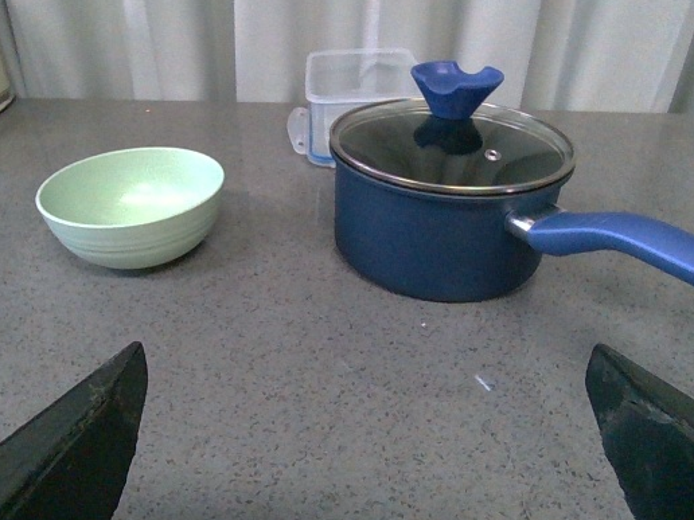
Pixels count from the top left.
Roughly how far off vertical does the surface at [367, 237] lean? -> 3 degrees
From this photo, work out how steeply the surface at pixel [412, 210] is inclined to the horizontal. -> 85 degrees
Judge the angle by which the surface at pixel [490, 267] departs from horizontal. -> 84 degrees
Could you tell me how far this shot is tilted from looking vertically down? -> 57 degrees
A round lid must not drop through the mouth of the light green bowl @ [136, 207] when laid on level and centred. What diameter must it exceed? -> 12.5 cm
